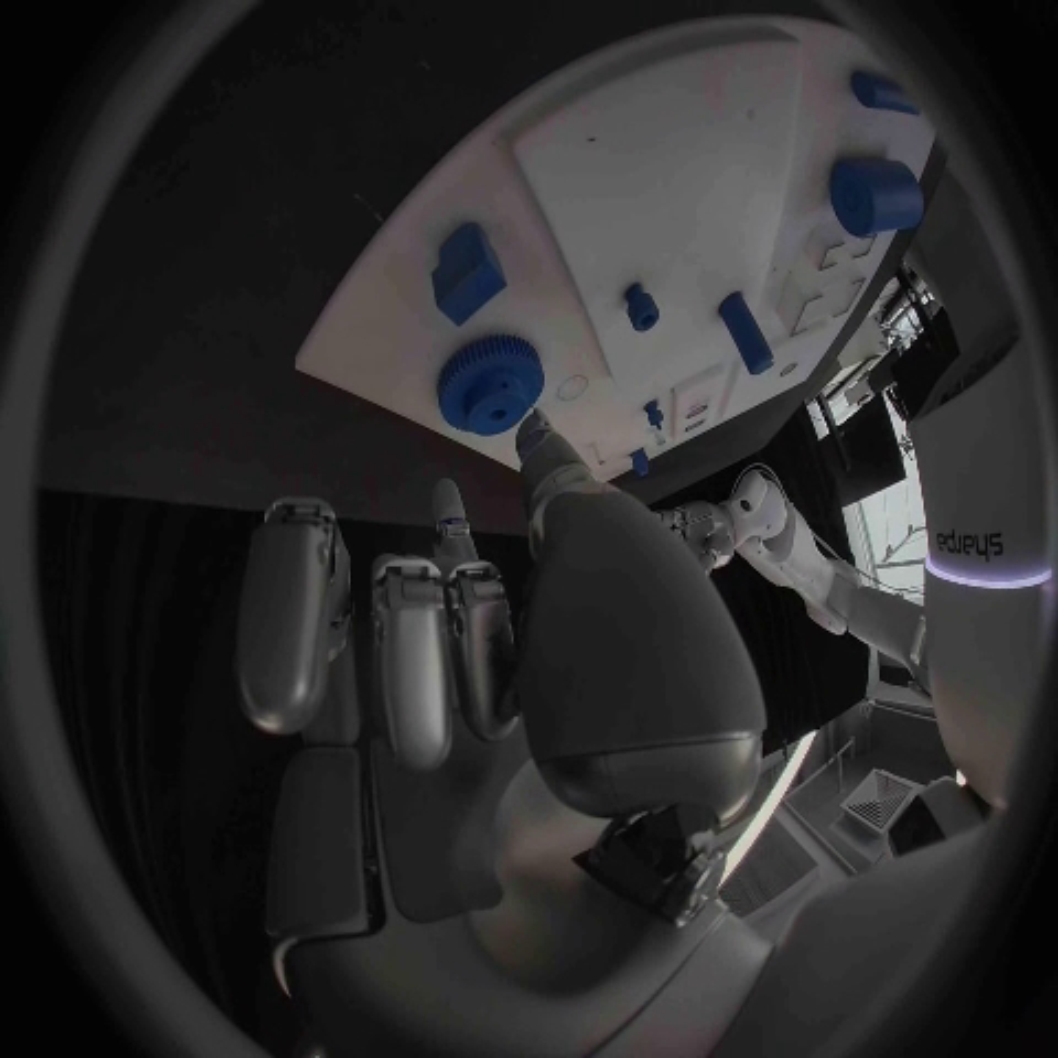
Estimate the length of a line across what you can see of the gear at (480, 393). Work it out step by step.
Real span ≈ 5.8 cm
Opposite edges: (449, 425), (530, 344)
Apparent span = √((530 - 449)² + (425 - 344)²) = 115 px
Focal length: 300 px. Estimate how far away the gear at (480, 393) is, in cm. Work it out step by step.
Distance from the camera = focal length · real span / apparent span = 300 · 5.8 / 115 = 15.1 cm
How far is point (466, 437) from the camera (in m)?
0.213
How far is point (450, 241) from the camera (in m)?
0.086
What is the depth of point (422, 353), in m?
0.131
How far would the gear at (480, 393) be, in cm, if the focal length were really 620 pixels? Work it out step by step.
Distance from the camera = focal length · real span / apparent span = 620 · 5.8 / 115 = 31.3 cm
